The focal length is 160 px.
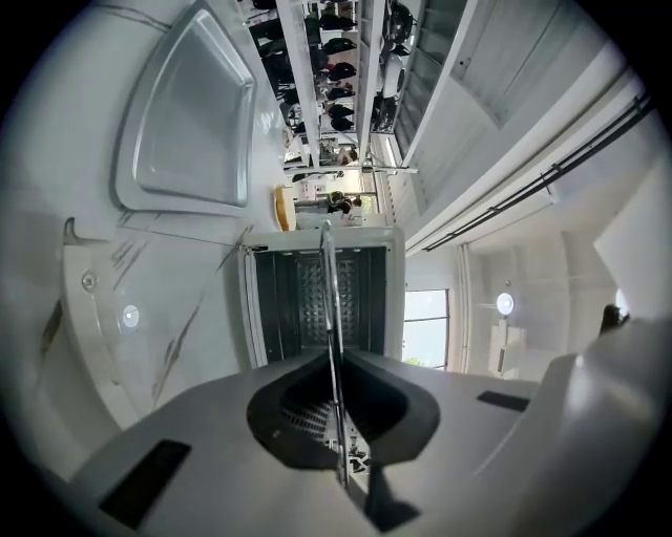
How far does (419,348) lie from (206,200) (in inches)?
204.22

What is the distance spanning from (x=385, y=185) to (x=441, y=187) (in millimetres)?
2739

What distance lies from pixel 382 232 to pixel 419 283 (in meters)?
4.566

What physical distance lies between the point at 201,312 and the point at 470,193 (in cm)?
235.6

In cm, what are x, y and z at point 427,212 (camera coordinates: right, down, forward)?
(152.5, -96.8, 228.3)

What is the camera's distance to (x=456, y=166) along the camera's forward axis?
1.702 metres

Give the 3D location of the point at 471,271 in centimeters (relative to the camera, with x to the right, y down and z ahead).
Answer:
(391.7, -1.2, 369.0)

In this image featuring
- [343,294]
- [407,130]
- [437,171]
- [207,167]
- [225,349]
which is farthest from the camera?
[437,171]

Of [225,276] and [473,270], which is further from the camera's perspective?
[473,270]

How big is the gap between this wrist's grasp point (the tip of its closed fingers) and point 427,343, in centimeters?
515.7

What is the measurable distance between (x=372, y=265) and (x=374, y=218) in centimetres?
452.8

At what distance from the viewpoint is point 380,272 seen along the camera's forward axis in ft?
0.828

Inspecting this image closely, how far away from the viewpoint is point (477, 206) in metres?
1.509

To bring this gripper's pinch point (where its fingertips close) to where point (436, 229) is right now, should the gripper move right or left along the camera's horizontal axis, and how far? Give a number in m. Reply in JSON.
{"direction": "right", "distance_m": 1.789}

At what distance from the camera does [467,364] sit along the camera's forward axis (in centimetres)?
324.8

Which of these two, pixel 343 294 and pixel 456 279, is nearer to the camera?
pixel 343 294

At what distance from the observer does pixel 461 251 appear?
393.0cm

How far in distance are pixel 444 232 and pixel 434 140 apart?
167.9 centimetres

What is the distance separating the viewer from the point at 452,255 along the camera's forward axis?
4116mm

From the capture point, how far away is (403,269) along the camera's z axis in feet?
0.743

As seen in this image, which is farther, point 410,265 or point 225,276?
point 410,265

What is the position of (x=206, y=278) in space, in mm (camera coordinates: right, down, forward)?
(-168, 9, 176)

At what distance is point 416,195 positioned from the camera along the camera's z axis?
110.01 inches

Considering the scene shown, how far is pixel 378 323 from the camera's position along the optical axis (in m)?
0.265

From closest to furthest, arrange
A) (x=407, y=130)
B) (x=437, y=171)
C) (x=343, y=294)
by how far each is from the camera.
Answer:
(x=343, y=294)
(x=407, y=130)
(x=437, y=171)

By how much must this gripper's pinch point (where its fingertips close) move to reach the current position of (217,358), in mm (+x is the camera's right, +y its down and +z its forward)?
(-172, 69, 68)

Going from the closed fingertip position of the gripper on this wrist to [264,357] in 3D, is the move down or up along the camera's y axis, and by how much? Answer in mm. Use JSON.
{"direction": "down", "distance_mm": 101}
